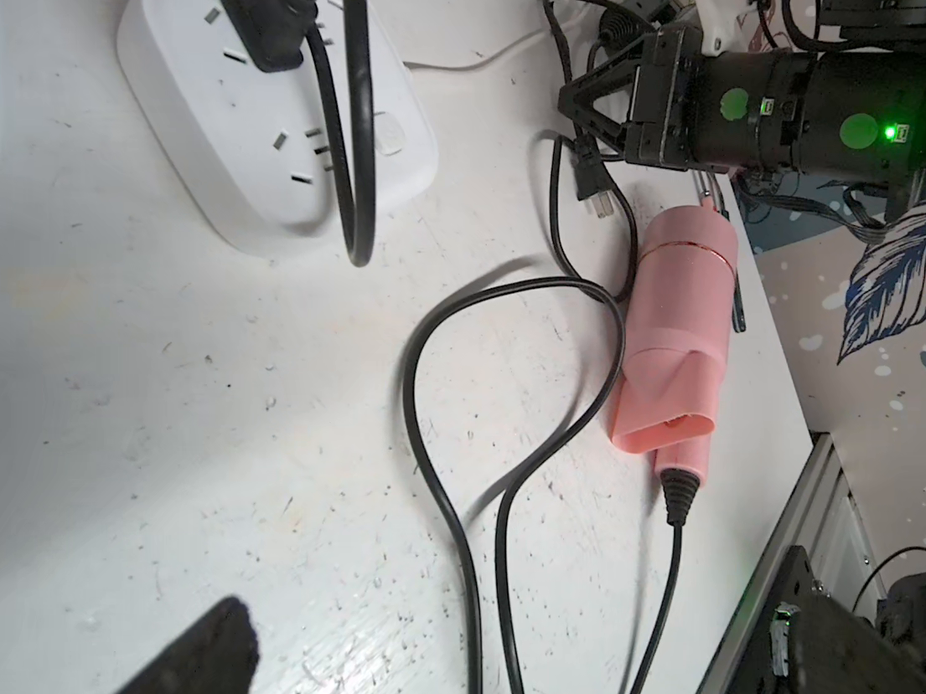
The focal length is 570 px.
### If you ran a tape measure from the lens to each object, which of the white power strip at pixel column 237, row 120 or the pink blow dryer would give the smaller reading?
the white power strip

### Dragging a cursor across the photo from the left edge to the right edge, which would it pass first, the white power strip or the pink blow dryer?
the white power strip

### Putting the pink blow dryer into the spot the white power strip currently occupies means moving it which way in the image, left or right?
left

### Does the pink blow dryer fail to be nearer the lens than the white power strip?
yes

